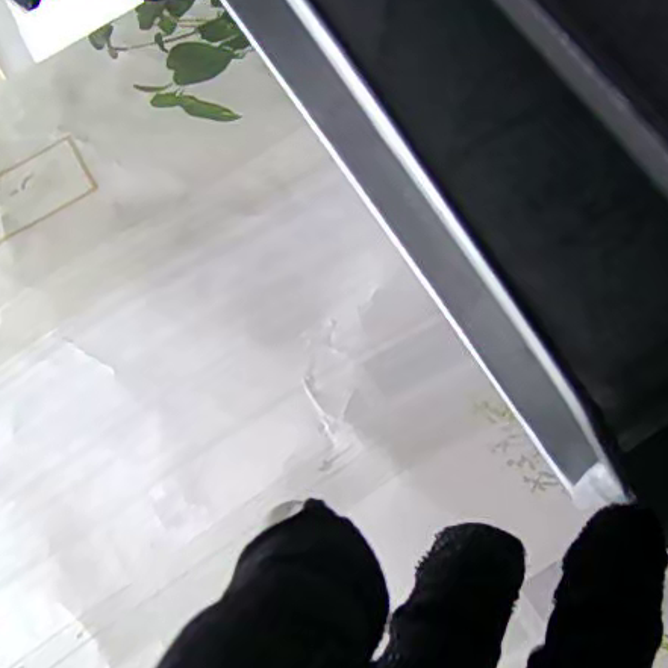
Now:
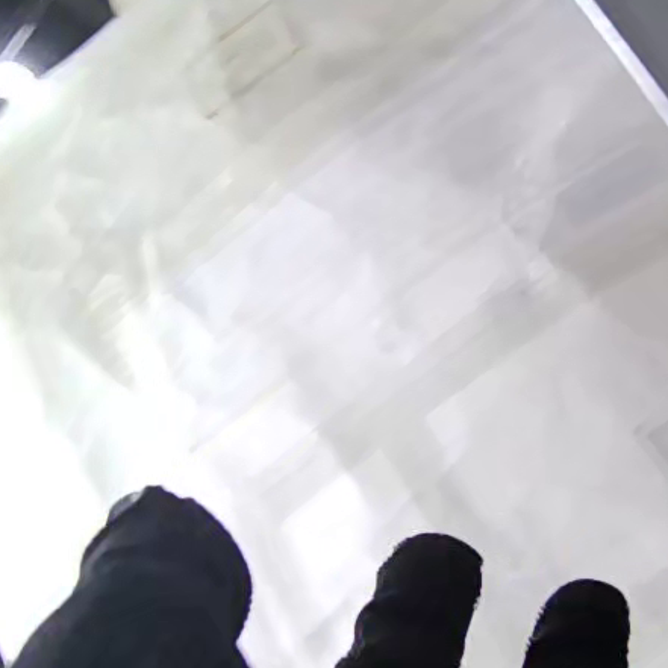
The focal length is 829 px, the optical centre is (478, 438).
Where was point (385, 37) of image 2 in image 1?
[189, 186]
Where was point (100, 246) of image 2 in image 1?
out of view
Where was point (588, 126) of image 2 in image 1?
[399, 293]
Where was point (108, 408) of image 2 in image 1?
out of view
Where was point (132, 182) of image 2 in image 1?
out of view
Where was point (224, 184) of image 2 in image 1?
out of view
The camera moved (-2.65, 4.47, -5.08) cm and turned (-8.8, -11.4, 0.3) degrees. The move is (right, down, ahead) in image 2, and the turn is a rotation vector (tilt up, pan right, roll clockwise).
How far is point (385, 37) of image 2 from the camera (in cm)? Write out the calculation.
Same point in image 1: (189, 186)
Lens distortion: small
With the camera's turn undone = (189, 186) rotated by (8.8, 11.4, -0.3) degrees = (351, 56)
Parallax in x = 351 - 385 = -34 px
Pixels from centre = 351 - 478 = -127 px
Depth = (focal length * move right - pixels from centre * move ahead) / parallax = (829 * (-2.65) - (-127) * (-5.08)) / (-34) = (-2196.85 - 645.16) / (-34) = -2842.01 / (-34) = 83.6 cm
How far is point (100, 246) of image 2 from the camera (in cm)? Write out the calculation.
Same point in image 1: out of view, so can't triangulate
Depth by eye ≈ 89.0 cm
